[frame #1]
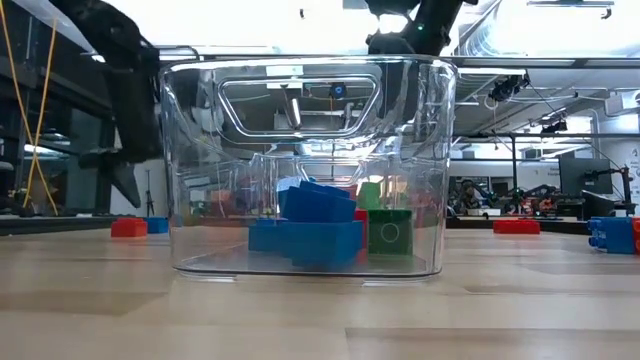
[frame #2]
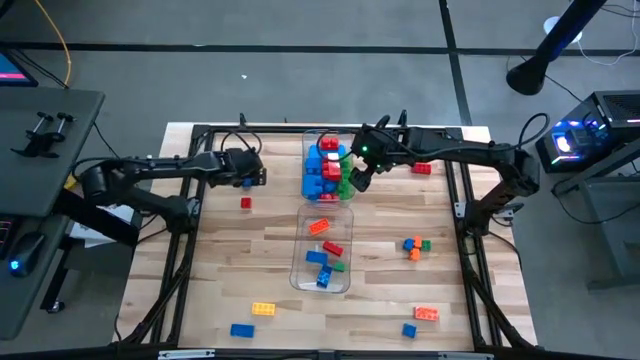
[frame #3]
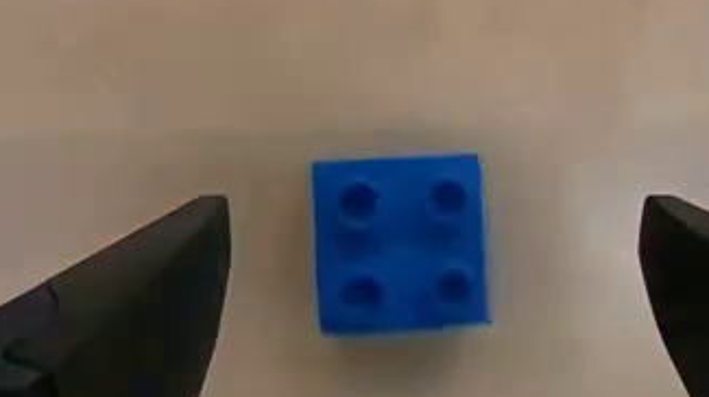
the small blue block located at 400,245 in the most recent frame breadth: 3.0 cm
